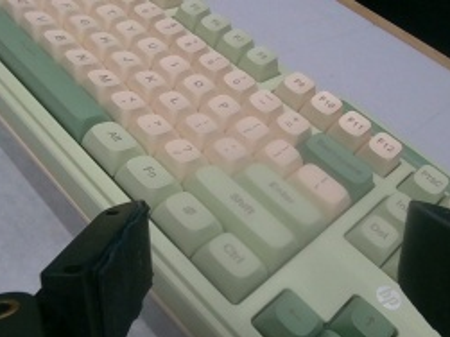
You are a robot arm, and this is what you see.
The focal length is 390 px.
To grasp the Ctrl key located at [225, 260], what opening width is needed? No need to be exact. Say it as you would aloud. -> Two centimetres.
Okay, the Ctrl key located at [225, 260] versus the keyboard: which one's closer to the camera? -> The Ctrl key.
